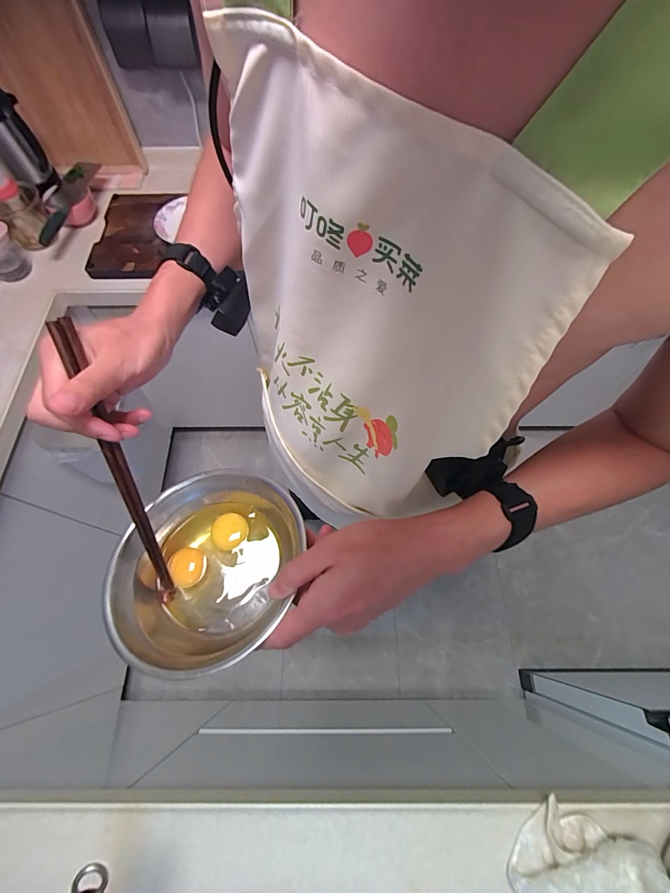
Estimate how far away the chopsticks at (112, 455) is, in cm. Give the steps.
Opposite edges: (57, 317), (173, 585)
Actual span ~ 24.3 cm
Span in pixels = sqrt((173 - 57)**2 + (585 - 317)**2) = 292 px
Focal length ~ 370 px
Distance from the camera = focal length * actual span / span in pixels = 370 * 24.3 / 292 = 30.8 cm
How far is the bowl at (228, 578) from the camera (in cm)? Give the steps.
Opposite edges: (204, 472), (203, 674)
Actual span ~ 18.0 cm
Span in pixels = sqrt((204 - 203)**2 + (674 - 472)**2) = 202 px
Distance from the camera = focal length * actual span / span in pixels = 370 * 18.0 / 202 = 33.0 cm
